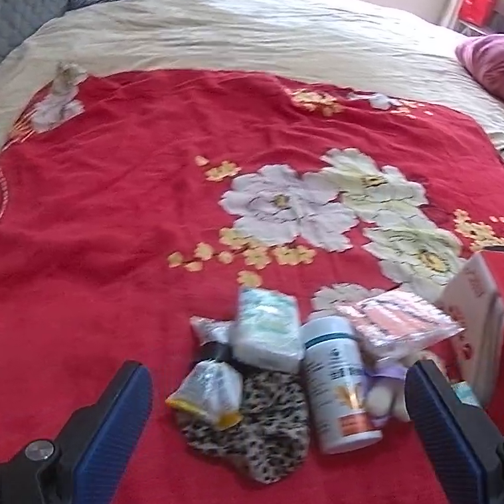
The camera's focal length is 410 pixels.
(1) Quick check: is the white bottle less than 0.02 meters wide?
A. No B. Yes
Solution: A. No
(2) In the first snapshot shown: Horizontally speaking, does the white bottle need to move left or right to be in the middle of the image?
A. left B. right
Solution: A. left
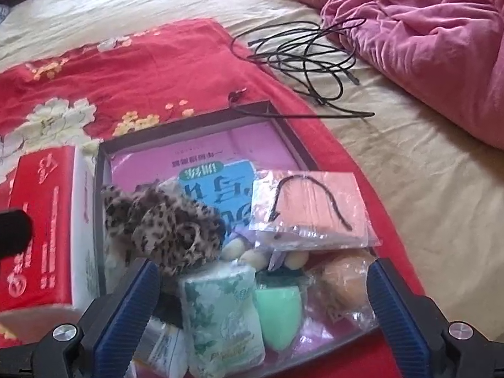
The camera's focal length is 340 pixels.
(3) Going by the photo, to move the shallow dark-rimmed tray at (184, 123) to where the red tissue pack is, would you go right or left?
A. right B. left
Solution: B. left
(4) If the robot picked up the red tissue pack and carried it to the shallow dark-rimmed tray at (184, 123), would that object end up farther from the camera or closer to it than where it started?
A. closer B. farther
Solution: B. farther
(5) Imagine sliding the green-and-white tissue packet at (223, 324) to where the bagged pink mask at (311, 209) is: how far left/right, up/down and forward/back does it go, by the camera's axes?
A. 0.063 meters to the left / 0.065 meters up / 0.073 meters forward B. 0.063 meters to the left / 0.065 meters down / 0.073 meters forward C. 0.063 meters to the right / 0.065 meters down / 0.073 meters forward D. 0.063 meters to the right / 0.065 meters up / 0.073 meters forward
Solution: D. 0.063 meters to the right / 0.065 meters up / 0.073 meters forward
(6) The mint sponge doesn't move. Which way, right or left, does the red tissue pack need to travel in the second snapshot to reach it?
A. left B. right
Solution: B. right
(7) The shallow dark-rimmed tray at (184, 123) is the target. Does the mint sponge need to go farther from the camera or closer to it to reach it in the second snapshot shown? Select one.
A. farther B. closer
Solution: A. farther
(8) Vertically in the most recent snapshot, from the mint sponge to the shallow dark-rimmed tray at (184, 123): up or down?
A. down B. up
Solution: B. up
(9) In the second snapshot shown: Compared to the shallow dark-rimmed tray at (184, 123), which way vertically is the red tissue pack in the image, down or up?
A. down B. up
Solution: A. down
